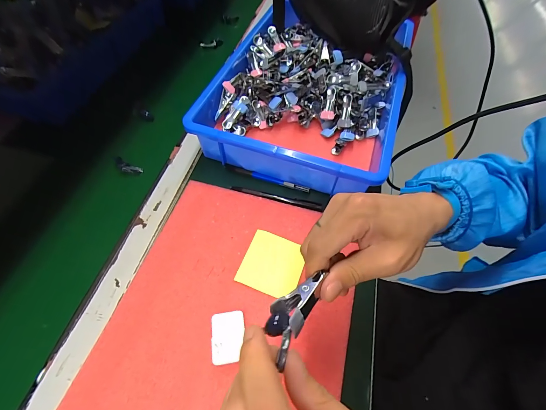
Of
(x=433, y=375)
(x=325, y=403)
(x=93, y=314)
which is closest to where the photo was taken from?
(x=325, y=403)

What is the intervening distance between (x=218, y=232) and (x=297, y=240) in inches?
4.28

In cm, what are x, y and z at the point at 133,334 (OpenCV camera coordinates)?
(-15.6, 14.4, 30.5)

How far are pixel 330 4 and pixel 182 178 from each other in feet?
1.35

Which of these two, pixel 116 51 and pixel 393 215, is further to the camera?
pixel 116 51

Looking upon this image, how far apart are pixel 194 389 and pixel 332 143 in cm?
38.3

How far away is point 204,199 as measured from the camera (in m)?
0.40

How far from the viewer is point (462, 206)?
9.90 inches

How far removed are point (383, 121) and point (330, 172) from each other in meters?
0.17

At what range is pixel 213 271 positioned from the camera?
346 millimetres

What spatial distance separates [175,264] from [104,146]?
39.0 centimetres

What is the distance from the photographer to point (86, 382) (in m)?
0.28

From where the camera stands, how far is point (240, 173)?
1.436ft

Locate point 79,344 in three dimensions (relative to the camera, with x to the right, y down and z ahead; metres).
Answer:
(-0.218, 0.157, 0.307)

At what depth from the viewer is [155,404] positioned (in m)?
0.27

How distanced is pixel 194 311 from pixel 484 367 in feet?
1.15

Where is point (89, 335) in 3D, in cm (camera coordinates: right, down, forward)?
(-21.0, 14.9, 31.2)

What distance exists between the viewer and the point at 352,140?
0.44 metres

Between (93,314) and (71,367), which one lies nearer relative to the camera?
(71,367)

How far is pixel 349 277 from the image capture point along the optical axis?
8.15 inches

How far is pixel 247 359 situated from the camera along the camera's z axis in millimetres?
133

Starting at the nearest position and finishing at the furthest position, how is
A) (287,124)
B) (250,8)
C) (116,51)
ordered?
(287,124), (116,51), (250,8)

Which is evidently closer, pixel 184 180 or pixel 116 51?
pixel 184 180
